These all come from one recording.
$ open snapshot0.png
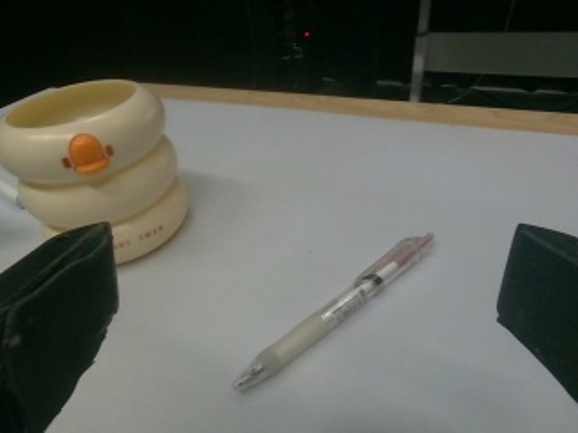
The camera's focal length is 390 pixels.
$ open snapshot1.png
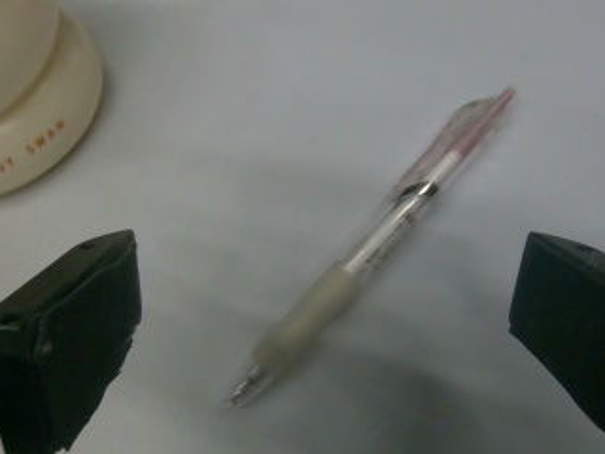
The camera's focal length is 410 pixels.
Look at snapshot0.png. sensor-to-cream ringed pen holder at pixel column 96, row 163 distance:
21 centimetres
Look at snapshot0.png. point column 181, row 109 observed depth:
48 centimetres
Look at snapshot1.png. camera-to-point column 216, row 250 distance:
15 centimetres
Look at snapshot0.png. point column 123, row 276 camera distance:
25 centimetres
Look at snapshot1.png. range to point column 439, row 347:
13 centimetres
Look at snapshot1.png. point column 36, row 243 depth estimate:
16 centimetres
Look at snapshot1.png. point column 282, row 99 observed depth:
18 centimetres
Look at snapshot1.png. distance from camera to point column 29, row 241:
16 centimetres
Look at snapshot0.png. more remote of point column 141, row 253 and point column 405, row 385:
point column 141, row 253
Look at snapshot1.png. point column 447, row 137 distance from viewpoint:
15 centimetres
